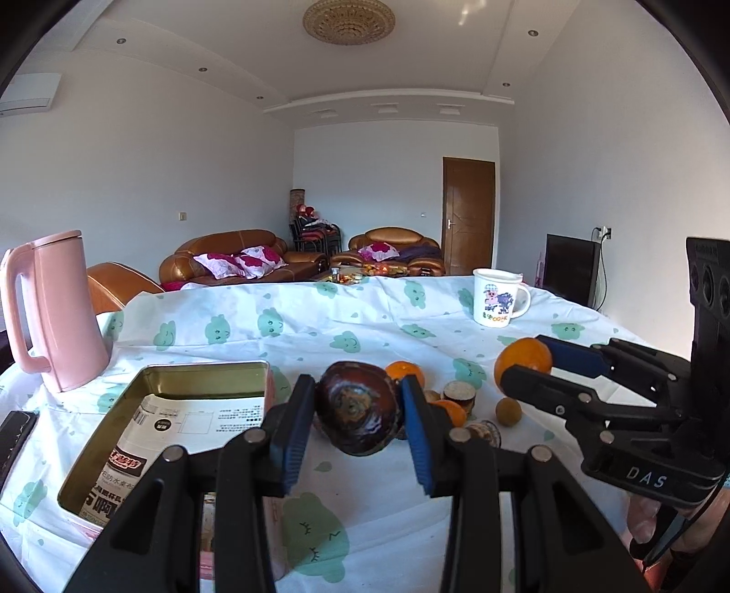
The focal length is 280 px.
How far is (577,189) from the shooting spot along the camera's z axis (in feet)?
4.955

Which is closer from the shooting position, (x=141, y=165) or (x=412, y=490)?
(x=412, y=490)

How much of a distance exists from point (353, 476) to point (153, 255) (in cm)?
283.2

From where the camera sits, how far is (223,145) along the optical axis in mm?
2756

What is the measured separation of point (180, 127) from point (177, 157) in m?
0.358

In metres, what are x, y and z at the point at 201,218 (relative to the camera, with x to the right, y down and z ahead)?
(-1.763, -1.066, 2.686)

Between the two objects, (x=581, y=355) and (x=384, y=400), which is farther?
(x=581, y=355)

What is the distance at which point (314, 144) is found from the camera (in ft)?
13.976

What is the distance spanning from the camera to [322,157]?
14.099 ft

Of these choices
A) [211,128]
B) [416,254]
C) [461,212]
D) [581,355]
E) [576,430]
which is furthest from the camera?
[461,212]

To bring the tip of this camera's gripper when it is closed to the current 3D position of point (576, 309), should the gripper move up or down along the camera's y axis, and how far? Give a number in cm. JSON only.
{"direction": "up", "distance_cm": 3.9}

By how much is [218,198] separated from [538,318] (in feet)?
11.416

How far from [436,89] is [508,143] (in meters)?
1.295

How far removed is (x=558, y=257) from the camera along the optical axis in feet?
5.356

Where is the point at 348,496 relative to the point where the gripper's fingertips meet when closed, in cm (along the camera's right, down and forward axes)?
(-0.6, 9.5, 3.5)

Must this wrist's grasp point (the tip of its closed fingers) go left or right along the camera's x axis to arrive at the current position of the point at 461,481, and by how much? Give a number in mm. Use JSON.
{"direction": "right", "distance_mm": 27}

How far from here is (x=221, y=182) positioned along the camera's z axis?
2902 mm

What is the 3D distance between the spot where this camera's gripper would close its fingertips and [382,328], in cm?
32.9

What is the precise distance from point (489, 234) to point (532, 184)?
1.605m

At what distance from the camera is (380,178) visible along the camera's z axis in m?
4.179

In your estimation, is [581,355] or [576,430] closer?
[576,430]

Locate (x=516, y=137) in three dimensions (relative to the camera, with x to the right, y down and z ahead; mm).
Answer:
(2105, -2314, 2698)

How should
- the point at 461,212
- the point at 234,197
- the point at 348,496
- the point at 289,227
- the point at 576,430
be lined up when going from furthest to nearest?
1. the point at 289,227
2. the point at 461,212
3. the point at 234,197
4. the point at 348,496
5. the point at 576,430

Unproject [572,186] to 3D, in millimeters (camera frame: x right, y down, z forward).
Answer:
(1743, -1021, 1585)

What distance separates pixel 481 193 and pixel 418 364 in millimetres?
4481

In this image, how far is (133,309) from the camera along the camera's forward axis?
0.379 meters

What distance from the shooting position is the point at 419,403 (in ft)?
0.311
